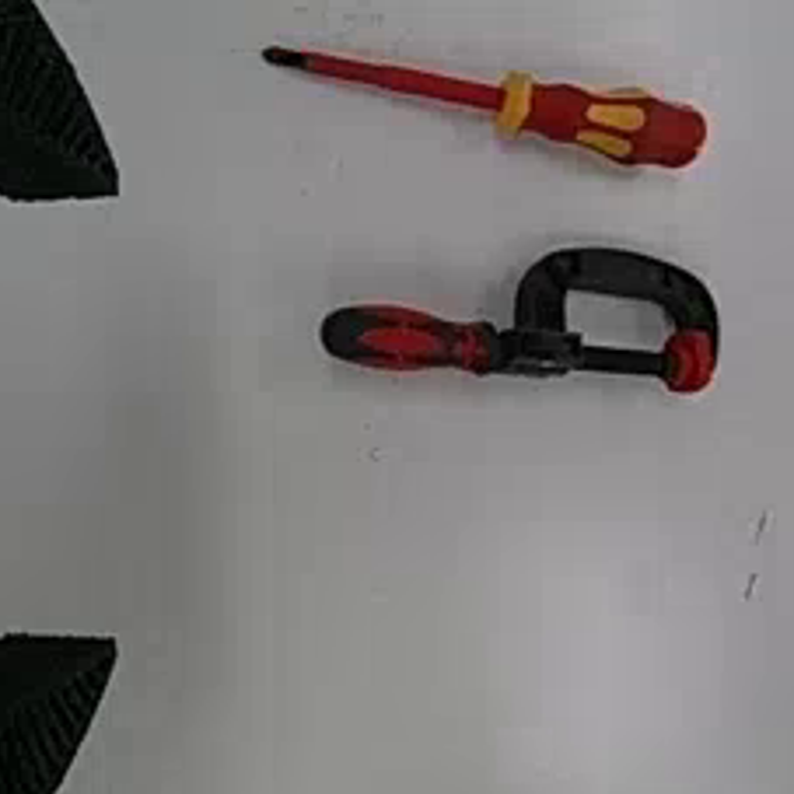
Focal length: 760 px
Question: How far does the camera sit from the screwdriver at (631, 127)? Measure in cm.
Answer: Maybe 32.7 cm.

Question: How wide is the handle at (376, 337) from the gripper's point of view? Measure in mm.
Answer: Around 24 mm across.

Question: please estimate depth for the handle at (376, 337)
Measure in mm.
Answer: It's roughly 296 mm from the lens.

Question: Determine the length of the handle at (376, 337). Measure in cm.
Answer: I make the handle at (376, 337) about 7.4 cm.

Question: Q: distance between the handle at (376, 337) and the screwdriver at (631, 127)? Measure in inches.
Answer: The distance is about 5.8 in.

